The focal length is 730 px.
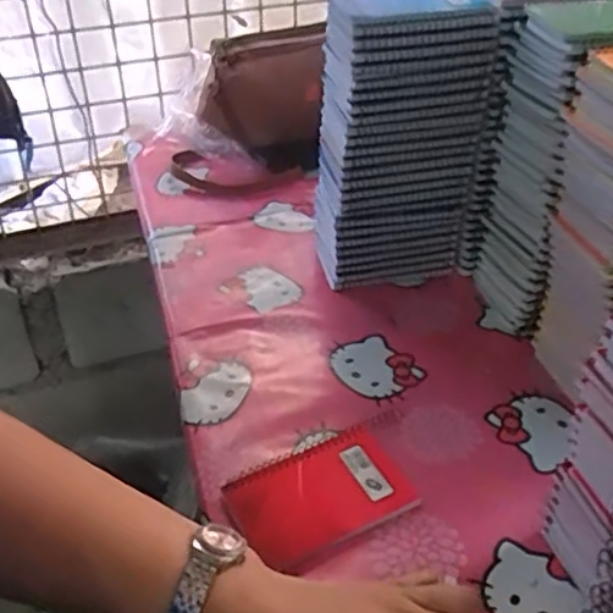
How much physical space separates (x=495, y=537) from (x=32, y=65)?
0.87 metres

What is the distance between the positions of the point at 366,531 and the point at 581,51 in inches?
15.57

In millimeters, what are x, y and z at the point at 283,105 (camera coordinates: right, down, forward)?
(-32, -281, 1001)

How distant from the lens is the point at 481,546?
1.758 feet

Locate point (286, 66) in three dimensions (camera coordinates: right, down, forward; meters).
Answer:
(-0.027, -0.323, 0.960)

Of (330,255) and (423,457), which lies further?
(330,255)

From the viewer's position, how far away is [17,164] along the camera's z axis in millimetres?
1070

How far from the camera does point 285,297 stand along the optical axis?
762 millimetres

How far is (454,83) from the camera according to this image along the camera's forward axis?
65.0 centimetres

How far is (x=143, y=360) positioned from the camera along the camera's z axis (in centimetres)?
127.5

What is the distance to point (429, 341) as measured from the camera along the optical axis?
2.308 feet

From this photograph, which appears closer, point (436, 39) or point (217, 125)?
point (436, 39)

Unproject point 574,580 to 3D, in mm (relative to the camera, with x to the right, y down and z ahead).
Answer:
(182, 186, 511)

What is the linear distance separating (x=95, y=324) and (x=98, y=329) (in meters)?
0.01

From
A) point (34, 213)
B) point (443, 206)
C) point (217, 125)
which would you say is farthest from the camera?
point (34, 213)

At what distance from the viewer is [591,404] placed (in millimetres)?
448

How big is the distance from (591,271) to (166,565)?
393 millimetres

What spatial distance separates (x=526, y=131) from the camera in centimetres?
62.5

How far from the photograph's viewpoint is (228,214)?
897 millimetres

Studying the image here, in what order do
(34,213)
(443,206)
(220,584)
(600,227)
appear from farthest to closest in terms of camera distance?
(34,213)
(443,206)
(600,227)
(220,584)

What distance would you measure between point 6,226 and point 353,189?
0.69 metres

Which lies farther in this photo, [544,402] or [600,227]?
[544,402]

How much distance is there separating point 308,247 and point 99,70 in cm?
45.7
